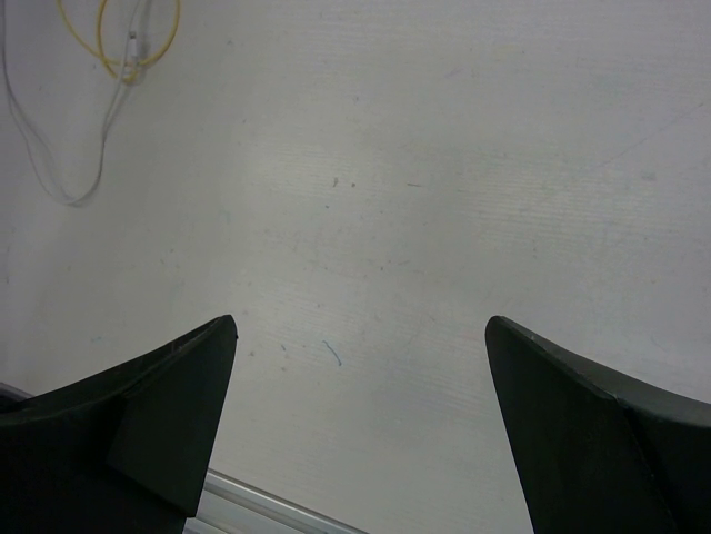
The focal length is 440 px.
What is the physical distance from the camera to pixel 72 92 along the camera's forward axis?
1.425 ft

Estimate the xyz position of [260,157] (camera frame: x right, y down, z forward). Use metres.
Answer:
(-0.087, -0.097, 0.364)

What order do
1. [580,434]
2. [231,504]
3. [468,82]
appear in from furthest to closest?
[231,504] → [468,82] → [580,434]

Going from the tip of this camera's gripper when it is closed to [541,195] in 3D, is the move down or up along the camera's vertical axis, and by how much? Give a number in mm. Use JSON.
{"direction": "up", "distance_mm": 71}

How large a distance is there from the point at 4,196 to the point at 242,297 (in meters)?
0.324

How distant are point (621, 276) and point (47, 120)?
54.7 cm

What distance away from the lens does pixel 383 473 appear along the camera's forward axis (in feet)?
1.103

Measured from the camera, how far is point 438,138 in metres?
0.314

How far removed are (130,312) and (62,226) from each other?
0.407 ft

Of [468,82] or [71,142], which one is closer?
[468,82]

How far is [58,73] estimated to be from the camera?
440 mm

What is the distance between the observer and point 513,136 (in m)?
0.297

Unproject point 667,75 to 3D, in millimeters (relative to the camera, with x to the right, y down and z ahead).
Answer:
(186, -122, 265)

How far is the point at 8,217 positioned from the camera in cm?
47.2

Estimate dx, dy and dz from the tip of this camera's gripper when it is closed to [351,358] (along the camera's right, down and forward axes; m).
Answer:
(-0.009, 0.048, 0.193)

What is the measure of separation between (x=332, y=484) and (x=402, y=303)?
0.159 m

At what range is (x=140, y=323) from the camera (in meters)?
0.414

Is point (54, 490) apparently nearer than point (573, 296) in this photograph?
Yes

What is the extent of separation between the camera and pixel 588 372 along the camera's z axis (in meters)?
0.094

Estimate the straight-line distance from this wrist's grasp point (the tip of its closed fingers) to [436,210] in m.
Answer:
0.186

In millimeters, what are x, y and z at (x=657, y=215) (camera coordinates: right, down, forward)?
(183, -37, 270)

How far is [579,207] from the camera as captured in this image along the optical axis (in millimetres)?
285

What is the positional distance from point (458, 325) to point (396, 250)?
0.071m

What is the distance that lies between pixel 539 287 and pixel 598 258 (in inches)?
1.60

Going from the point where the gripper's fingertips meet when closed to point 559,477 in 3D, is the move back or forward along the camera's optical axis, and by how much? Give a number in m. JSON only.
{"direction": "back", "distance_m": 0.054}

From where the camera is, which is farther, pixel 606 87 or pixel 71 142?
pixel 71 142

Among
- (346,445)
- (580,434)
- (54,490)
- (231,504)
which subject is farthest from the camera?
(231,504)
